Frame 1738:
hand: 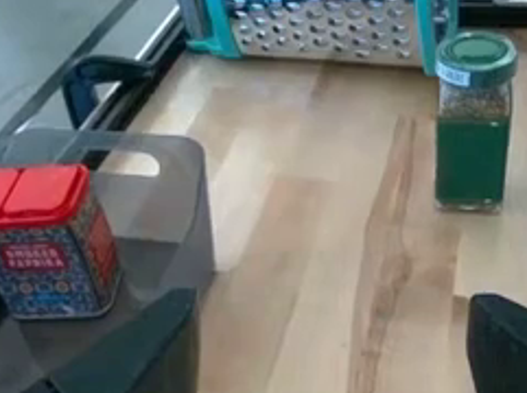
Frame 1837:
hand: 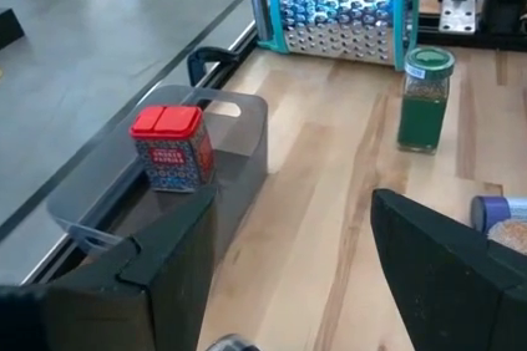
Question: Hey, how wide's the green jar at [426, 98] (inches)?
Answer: 1.6 in

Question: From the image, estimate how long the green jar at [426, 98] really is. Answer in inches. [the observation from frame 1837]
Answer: 4.4 in

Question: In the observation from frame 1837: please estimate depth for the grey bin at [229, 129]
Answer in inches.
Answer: 18.0 in

